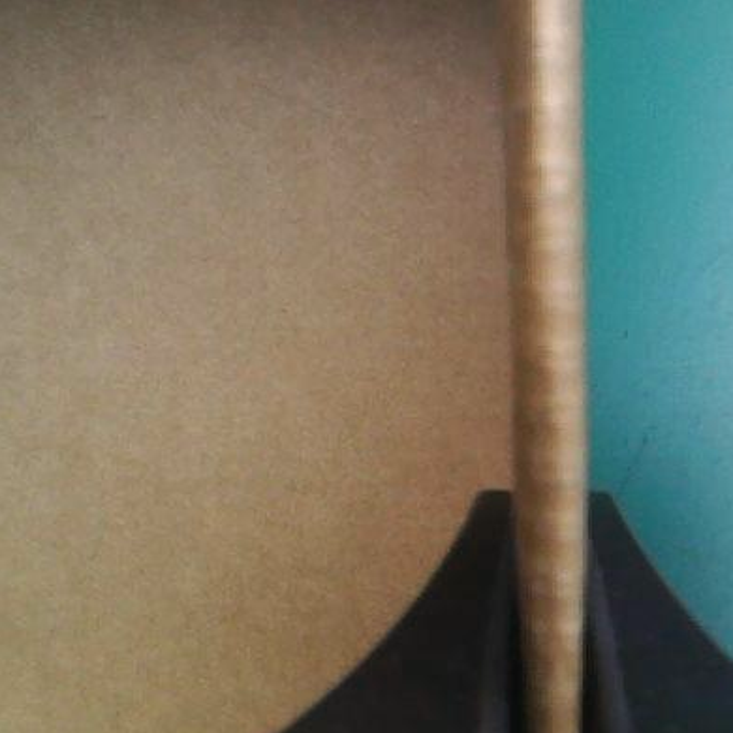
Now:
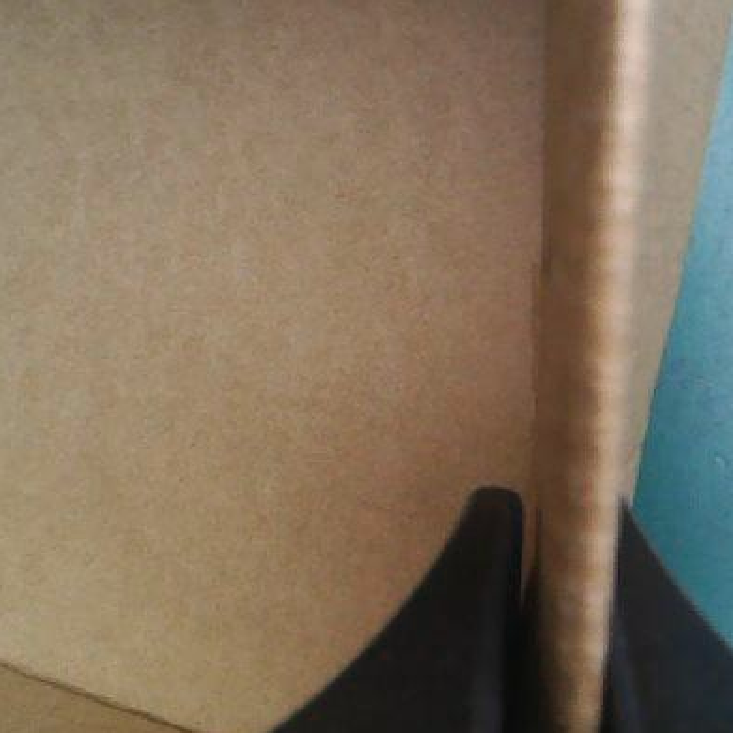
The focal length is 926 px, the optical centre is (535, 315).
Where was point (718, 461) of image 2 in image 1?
out of view
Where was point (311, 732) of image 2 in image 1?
on the gripper
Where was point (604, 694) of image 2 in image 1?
on the gripper
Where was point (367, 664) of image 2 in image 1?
on the gripper
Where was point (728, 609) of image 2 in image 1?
out of view
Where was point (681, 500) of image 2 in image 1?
out of view
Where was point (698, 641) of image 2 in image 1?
on the gripper
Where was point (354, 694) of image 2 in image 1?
on the gripper
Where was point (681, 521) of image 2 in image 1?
out of view
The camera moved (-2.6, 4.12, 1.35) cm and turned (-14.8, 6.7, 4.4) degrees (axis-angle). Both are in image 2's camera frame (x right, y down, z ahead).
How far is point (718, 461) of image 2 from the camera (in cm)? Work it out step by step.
Match in image 1: out of view, so can't triangulate
Depth by eye ≈ 28.3 cm
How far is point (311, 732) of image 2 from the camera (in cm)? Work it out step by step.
Match in image 1: it moves with the camera, so can't triangulate
Depth by eye ≈ 6.8 cm
